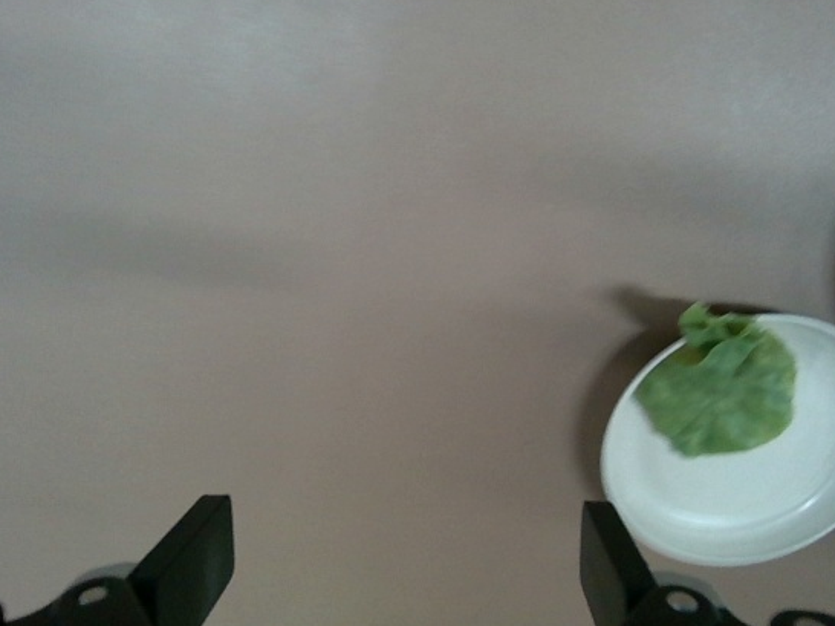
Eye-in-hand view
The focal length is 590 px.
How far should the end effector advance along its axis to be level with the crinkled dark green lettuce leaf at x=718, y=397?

Looks like 244mm.

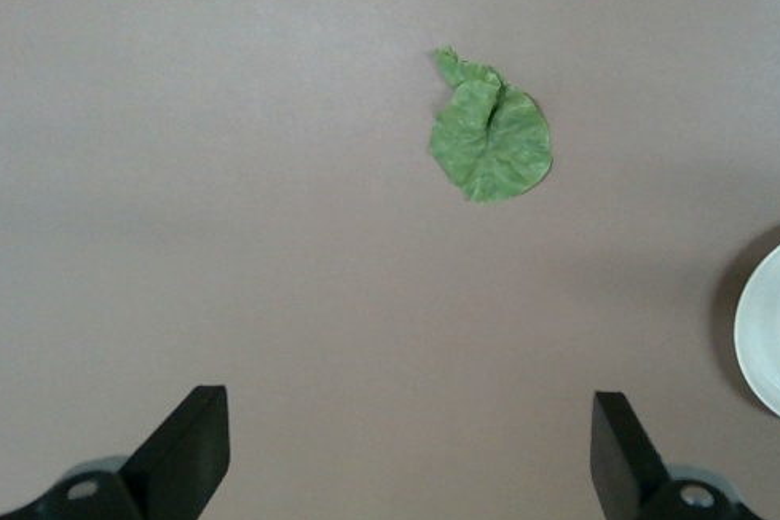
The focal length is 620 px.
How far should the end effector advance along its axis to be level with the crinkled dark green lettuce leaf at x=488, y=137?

Looks like 408mm.

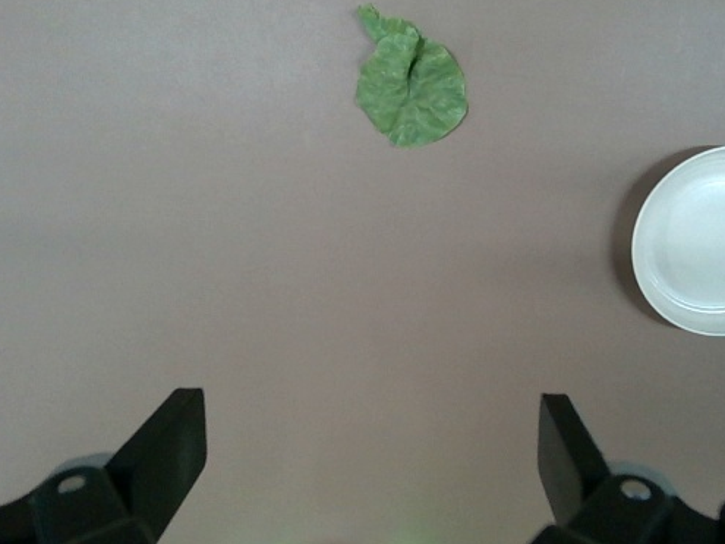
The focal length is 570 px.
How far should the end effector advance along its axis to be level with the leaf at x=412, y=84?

Looks like 420mm.

